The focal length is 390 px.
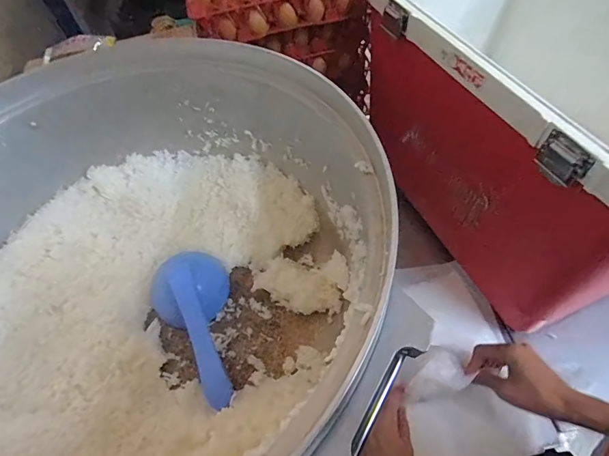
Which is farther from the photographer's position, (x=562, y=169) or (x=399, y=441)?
(x=399, y=441)

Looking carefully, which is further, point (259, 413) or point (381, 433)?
point (381, 433)

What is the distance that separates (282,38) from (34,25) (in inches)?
26.51

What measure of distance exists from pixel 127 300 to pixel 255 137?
0.829ft

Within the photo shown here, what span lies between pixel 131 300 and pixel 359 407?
13.44 inches

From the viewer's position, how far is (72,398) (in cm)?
38.1

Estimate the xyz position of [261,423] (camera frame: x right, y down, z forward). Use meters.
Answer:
(-0.038, 0.172, 0.340)

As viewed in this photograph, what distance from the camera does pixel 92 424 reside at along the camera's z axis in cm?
36.5

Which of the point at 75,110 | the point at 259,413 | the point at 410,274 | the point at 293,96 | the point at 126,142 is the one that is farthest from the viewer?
the point at 410,274

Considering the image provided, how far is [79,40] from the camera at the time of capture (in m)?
0.812

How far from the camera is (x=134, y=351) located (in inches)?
17.08

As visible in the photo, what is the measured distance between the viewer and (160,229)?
50.8 centimetres

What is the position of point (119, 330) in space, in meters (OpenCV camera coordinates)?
(-0.209, 0.116, 0.438)

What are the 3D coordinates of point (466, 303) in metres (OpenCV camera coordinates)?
(0.269, 0.125, 0.642)

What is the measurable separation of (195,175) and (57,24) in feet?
2.846

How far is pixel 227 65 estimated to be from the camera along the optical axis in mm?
425

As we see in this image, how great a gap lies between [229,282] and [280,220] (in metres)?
0.104

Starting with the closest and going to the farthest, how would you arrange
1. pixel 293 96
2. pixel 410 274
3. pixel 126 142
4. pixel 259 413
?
1. pixel 259 413
2. pixel 293 96
3. pixel 126 142
4. pixel 410 274

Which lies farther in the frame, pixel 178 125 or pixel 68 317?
pixel 178 125

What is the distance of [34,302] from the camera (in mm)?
425

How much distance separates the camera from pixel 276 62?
39.3cm

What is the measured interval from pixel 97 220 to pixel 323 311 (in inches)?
12.09

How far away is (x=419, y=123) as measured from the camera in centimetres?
58.0
